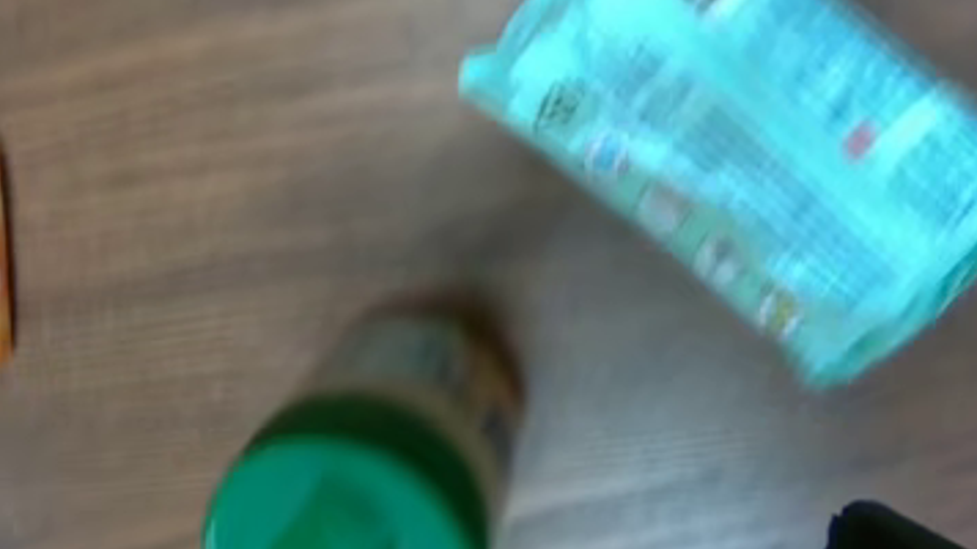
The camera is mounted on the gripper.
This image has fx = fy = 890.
Suppose the image is mirrored so that its top and bottom trade places. Is the green pack then on the right or left side?
Answer: right
To push the green pack out of the shot without it ever being centred, should the camera turn right or left?
Answer: left
